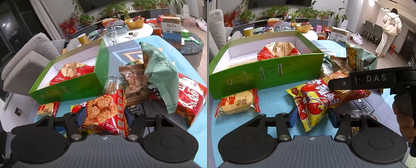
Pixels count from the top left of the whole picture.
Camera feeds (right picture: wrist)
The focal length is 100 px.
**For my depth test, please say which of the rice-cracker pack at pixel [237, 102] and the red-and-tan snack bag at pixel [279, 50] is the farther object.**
the red-and-tan snack bag

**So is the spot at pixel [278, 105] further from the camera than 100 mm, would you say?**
yes

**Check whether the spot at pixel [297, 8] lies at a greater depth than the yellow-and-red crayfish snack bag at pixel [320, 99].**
yes

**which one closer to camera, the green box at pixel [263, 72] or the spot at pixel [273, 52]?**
the green box at pixel [263, 72]

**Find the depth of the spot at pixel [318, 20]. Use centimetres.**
220.6 cm

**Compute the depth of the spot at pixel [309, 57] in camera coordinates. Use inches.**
7.3 in

